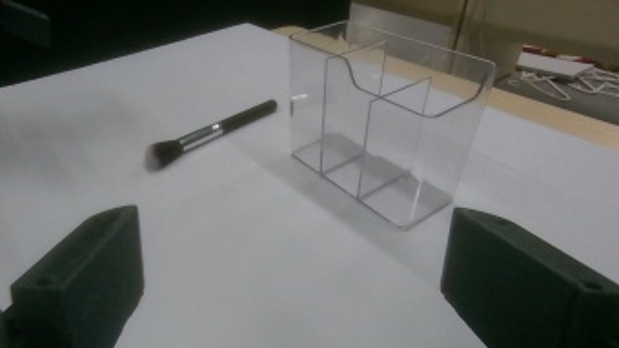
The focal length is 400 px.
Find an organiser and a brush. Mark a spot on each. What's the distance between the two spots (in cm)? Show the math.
Organiser: pixel (365, 135), depth ≈ 26.0 cm
Brush: pixel (164, 150), depth ≈ 34.8 cm
Difference across the image ≈ 15.2 cm
Depth difference = 34.8 - 26.0 = 8.8 cm
Total distance = √(difference across the image² + depth difference²) = √(15.2² + 8.8²) = 17.6 cm
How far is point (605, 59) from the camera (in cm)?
131.9
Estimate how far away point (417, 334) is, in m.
0.211
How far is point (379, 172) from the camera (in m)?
0.263
